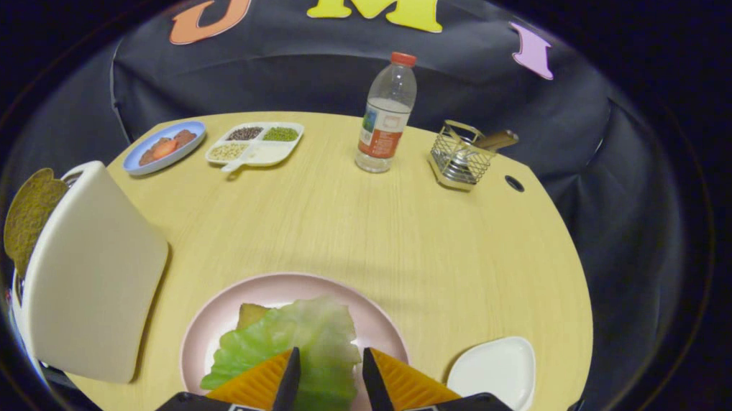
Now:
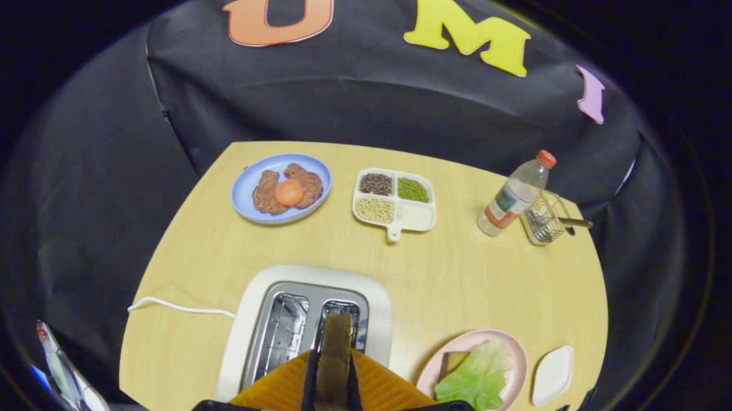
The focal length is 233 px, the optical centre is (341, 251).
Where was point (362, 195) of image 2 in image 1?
[224, 143]
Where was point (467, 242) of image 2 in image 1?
[332, 178]
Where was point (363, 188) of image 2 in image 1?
[228, 138]
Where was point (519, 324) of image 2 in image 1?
[409, 285]
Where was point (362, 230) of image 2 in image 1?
[209, 171]
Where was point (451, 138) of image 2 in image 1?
[362, 98]
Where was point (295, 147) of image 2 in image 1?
[199, 118]
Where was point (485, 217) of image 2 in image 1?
[359, 149]
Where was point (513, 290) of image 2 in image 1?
[399, 235]
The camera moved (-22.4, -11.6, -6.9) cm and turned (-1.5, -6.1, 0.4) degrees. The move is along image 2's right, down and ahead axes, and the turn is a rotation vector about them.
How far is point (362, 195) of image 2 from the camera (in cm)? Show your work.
Same point in image 1: (224, 143)
Lens distortion: too large to triangulate
Depth by eye ≈ 42.5 cm
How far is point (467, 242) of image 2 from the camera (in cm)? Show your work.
Same point in image 1: (332, 178)
Lens distortion: too large to triangulate
Depth by eye ≈ 40.1 cm
